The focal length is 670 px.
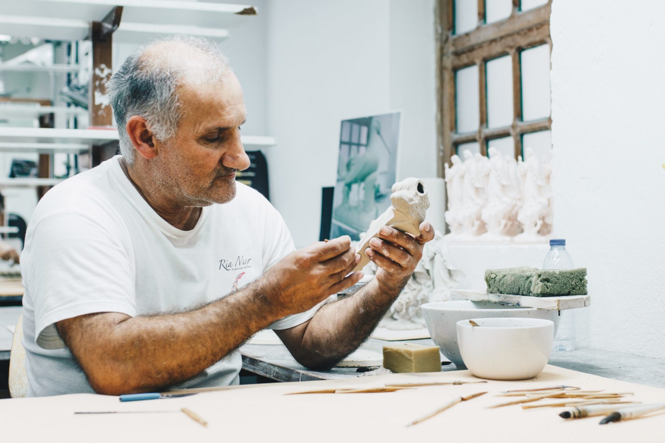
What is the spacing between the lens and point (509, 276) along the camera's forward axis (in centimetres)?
149

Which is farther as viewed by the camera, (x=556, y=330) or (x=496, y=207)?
(x=496, y=207)

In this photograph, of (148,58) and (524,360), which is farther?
(148,58)

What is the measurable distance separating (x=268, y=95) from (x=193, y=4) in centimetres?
186

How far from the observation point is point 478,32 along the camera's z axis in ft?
10.1

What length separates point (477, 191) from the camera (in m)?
2.37

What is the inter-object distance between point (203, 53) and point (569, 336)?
1.13 m

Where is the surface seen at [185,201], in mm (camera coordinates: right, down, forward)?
(-301, -42, 1369)

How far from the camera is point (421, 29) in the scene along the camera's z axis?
3338 mm

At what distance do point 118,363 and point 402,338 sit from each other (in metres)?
0.97

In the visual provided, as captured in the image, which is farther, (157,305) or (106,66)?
(106,66)

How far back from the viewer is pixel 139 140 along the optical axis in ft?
4.51

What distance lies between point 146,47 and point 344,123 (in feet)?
6.99

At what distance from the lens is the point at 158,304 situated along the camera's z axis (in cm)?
135

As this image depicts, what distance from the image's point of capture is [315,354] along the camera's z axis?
140 centimetres

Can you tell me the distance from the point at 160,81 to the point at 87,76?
331 cm

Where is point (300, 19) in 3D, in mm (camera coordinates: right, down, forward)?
(-203, -1263, 4160)

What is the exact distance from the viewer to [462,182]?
2.45m

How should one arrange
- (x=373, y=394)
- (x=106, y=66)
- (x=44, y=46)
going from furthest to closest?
(x=44, y=46)
(x=106, y=66)
(x=373, y=394)

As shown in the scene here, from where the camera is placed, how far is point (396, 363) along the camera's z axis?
4.17 ft

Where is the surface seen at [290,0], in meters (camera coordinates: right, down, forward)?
(-0.27, -1.42, 4.26)

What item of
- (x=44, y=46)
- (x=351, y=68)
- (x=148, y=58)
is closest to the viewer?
(x=148, y=58)

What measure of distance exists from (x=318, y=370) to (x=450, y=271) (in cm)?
92
